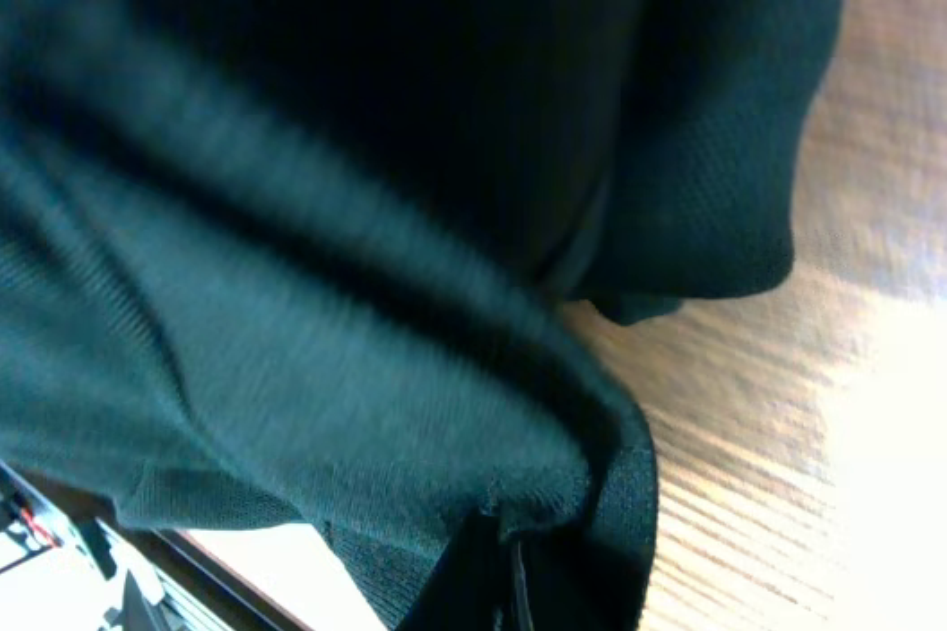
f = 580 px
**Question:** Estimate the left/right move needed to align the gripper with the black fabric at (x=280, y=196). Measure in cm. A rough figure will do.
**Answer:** Left by 4 cm.

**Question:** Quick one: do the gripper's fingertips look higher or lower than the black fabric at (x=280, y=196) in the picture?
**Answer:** Lower.

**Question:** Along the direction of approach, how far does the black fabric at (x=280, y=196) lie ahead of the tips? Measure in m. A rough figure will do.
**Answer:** 0.03 m.

